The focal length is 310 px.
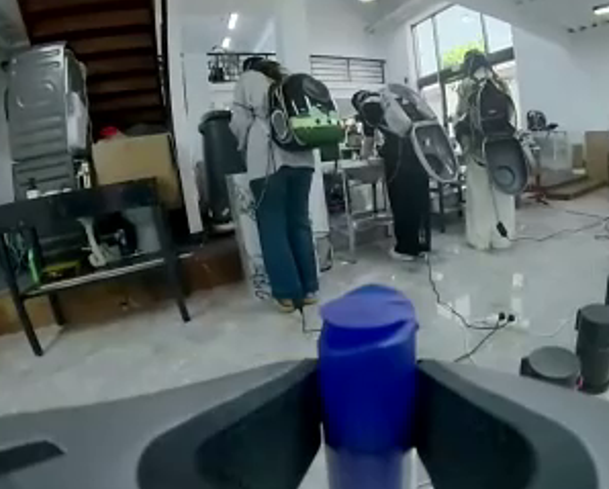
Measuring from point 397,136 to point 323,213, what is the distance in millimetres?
832

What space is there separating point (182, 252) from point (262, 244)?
2.833 feet

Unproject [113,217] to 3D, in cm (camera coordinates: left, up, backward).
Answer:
(156.3, 18.5, -242.5)

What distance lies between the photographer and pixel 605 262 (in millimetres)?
1451

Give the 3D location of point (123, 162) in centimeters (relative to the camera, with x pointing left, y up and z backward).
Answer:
(124.7, 52.2, -199.6)

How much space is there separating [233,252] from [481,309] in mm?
1799

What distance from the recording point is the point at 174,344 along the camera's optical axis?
168.1 centimetres

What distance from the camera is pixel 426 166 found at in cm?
181.7

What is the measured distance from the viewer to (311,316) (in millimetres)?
1759

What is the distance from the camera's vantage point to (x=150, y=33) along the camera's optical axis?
2702mm

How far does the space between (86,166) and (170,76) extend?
0.944 metres

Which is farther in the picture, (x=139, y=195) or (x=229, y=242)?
(x=229, y=242)

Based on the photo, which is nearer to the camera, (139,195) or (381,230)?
(139,195)

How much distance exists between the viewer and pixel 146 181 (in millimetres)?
1679

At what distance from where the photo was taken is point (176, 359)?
1543 mm

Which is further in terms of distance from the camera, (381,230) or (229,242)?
(381,230)

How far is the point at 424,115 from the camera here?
75.49 inches
